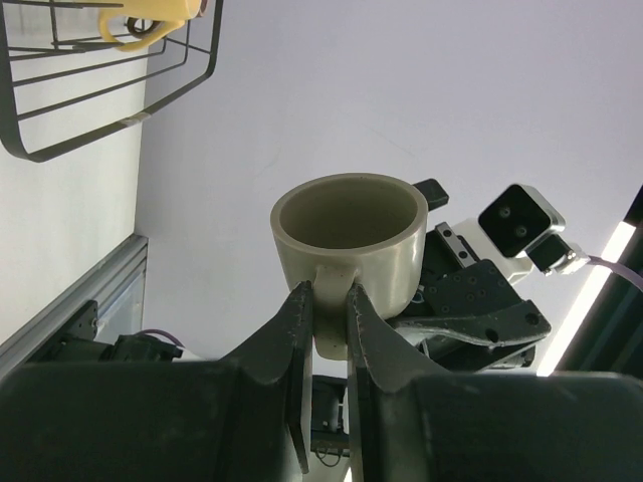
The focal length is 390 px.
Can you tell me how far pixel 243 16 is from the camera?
63.1 cm

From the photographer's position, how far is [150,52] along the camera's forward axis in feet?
1.965

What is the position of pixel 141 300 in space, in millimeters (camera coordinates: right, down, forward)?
(-386, 123, 812)

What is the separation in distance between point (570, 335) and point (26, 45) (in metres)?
2.462

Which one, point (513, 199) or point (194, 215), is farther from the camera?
point (194, 215)

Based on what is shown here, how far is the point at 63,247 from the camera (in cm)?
48.0

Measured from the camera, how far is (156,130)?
69.1cm

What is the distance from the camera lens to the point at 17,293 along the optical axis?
16.17 inches

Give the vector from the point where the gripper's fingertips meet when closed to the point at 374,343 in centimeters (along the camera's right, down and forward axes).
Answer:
(1.0, 0.3, -6.3)

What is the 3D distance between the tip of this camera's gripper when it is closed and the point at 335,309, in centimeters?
1.3

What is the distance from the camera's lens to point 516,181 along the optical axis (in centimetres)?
73.6

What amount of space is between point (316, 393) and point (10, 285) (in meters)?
0.396

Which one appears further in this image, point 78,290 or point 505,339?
point 78,290

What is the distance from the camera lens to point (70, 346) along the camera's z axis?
0.501 m

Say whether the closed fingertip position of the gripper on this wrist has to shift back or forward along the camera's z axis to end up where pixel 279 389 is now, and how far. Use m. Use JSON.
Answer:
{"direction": "back", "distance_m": 0.093}

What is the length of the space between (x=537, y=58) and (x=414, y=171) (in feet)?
0.893

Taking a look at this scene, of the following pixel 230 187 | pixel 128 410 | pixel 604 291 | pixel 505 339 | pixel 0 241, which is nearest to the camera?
pixel 128 410

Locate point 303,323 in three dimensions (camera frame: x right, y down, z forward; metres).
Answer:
(-0.006, 0.021, 0.102)

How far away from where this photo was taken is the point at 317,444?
53.8 centimetres

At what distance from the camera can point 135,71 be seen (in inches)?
22.02

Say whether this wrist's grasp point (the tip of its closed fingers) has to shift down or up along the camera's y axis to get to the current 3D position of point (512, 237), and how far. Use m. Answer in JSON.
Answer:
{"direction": "up", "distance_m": 0.022}

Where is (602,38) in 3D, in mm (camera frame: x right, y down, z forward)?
(456, -336, 643)

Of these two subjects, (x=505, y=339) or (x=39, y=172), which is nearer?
(x=505, y=339)

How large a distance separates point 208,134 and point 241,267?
269 millimetres

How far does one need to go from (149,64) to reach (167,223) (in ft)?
0.947

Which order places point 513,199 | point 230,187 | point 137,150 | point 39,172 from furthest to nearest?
point 230,187 → point 137,150 → point 39,172 → point 513,199

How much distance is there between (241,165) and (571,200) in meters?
0.632
